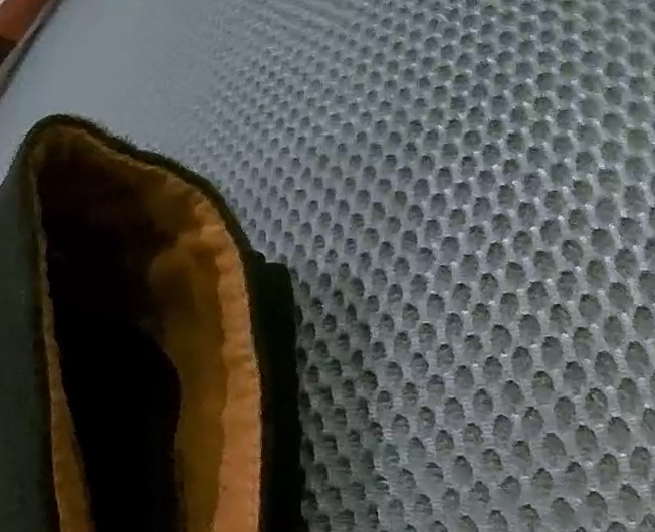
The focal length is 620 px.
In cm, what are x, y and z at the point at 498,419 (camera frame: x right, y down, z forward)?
(3.3, 2.7, 11.3)

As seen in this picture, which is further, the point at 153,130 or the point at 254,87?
the point at 153,130

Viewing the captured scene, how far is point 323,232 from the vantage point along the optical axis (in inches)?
6.10

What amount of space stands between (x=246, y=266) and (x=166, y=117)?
0.119 m

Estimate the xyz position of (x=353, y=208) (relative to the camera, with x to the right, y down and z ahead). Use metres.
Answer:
(0.007, -0.014, 0.151)

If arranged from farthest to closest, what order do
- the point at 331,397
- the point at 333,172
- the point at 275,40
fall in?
the point at 275,40 > the point at 333,172 > the point at 331,397

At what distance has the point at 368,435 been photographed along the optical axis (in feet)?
0.420

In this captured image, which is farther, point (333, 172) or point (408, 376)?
point (333, 172)

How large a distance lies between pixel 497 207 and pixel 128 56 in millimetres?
198

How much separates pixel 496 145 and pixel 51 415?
104 millimetres

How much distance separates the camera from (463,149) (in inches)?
5.33

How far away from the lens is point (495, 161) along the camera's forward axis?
131 mm

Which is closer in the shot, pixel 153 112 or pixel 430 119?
pixel 430 119

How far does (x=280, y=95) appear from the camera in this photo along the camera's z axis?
180mm

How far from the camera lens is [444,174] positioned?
0.454 feet

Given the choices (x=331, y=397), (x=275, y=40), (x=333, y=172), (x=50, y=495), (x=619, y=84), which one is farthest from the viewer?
(x=275, y=40)

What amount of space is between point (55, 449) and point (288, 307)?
0.250 ft

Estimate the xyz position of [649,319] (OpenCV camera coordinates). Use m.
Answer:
(0.059, 0.005, 0.101)

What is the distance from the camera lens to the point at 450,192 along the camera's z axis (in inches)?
5.31

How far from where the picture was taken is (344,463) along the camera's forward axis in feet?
0.425

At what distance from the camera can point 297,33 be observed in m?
0.184

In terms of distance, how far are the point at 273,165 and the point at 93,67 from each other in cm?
16.5

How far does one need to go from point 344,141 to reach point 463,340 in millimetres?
63
